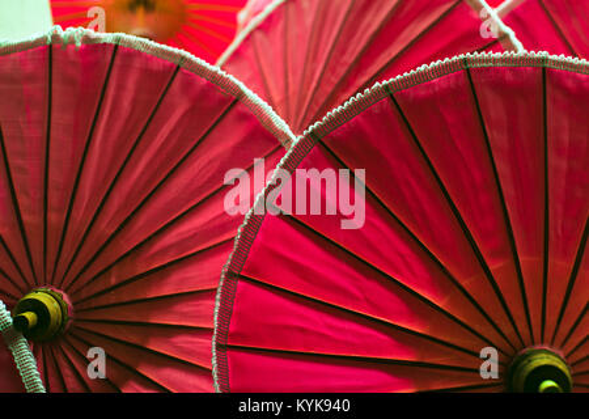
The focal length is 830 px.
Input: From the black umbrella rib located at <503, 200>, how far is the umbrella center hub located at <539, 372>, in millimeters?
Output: 197 millimeters or so.
